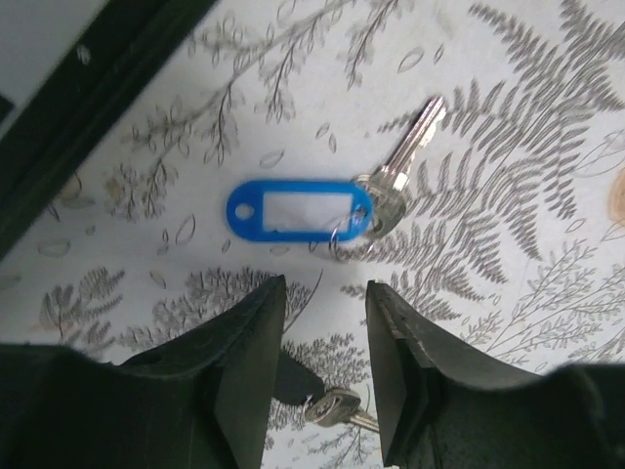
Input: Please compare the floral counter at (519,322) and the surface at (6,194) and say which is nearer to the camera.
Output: surface at (6,194)
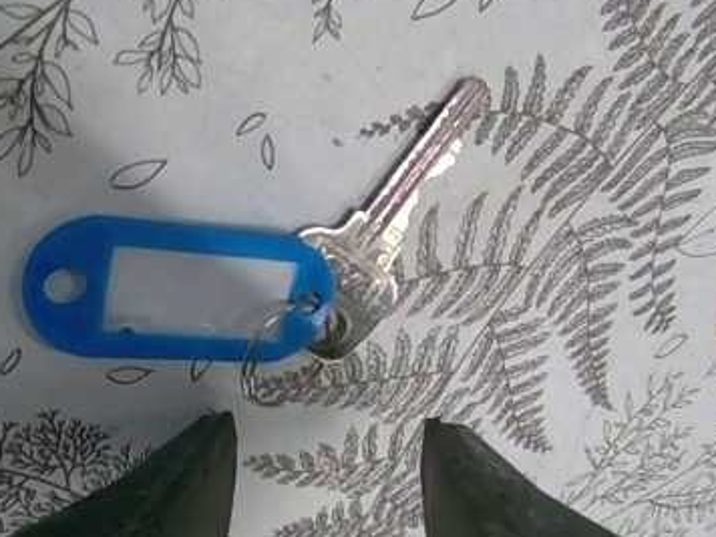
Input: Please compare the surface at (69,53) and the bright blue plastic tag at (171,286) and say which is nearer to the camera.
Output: surface at (69,53)
